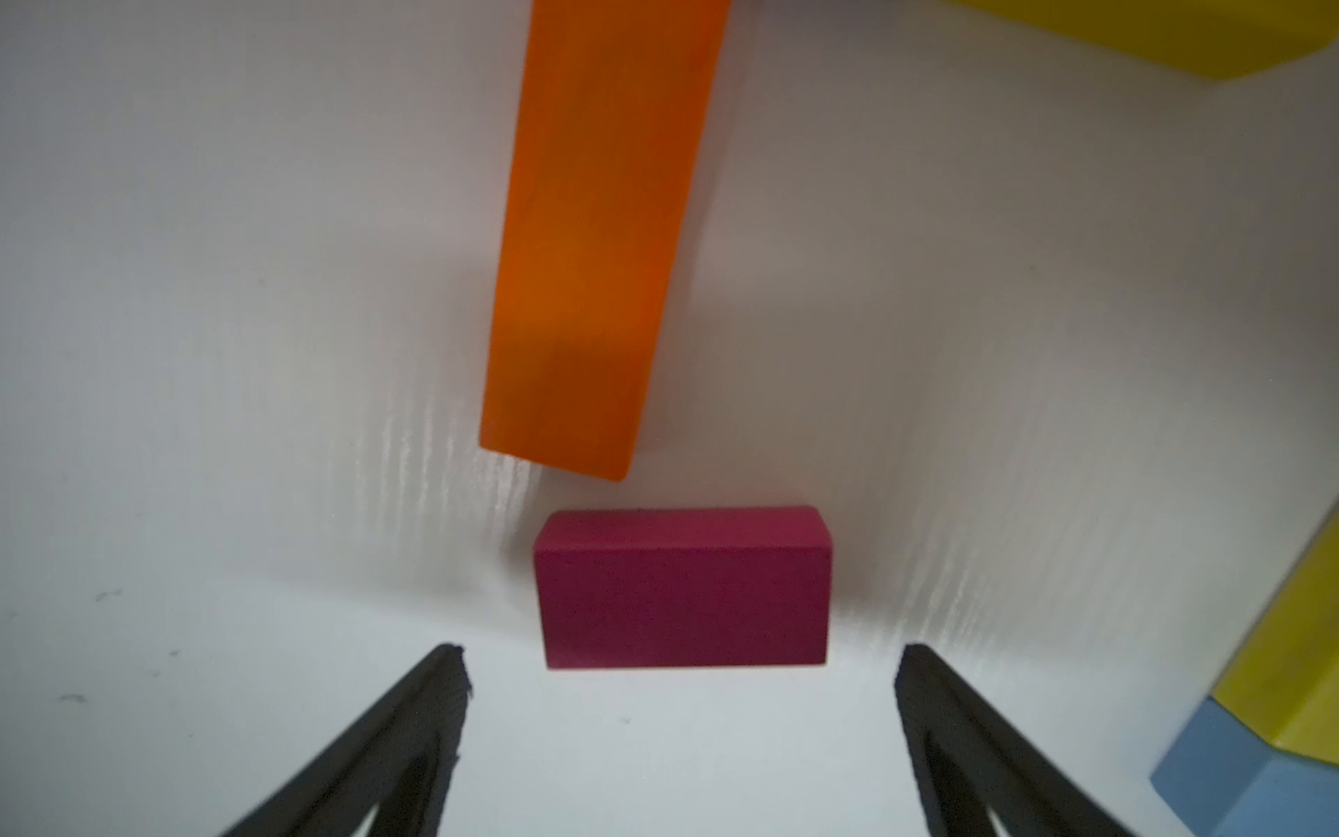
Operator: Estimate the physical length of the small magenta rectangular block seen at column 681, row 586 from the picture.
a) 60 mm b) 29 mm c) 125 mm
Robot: a
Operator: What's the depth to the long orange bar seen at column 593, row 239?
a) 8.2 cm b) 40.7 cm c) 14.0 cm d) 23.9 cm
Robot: a
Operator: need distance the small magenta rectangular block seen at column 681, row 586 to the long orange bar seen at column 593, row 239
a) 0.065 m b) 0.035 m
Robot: a
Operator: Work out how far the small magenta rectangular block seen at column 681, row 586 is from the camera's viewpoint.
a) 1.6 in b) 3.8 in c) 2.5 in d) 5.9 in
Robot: b
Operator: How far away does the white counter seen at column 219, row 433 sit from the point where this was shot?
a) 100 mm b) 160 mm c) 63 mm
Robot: a
